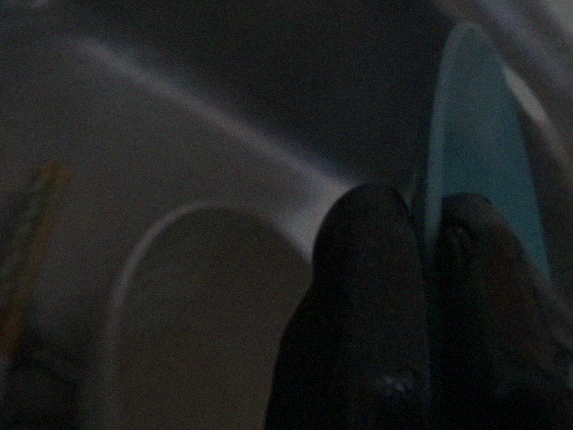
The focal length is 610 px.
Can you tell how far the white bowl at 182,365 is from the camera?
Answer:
The depth is 31.0 cm.
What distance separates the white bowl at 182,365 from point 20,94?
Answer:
Roughly 14.8 cm.
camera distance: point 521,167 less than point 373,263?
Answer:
No.
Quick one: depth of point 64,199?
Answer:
Around 29.4 cm.
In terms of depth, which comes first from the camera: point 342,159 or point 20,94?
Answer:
Point 20,94, by the look of it.
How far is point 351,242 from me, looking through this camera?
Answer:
Around 7.4 cm.
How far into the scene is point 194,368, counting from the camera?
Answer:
31.4 cm, roughly.
